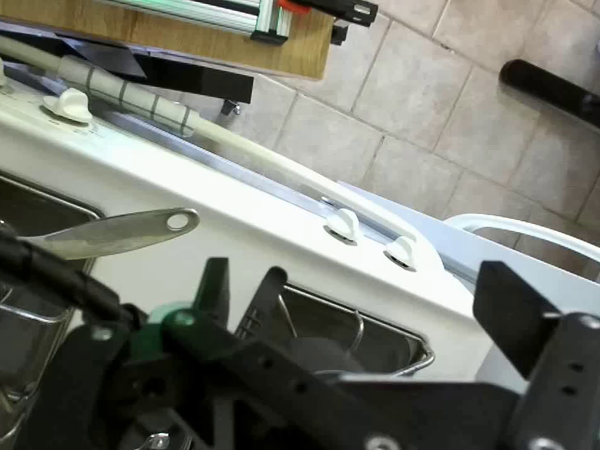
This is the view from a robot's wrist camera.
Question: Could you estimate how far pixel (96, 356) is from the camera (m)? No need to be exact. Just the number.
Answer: 0.10

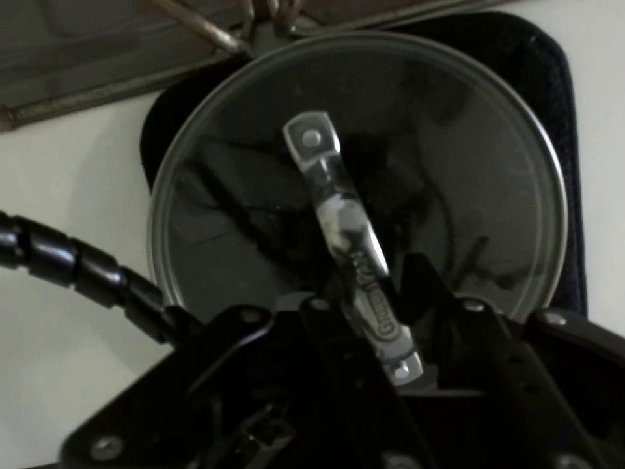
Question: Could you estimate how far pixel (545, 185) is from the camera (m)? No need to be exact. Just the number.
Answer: 0.20

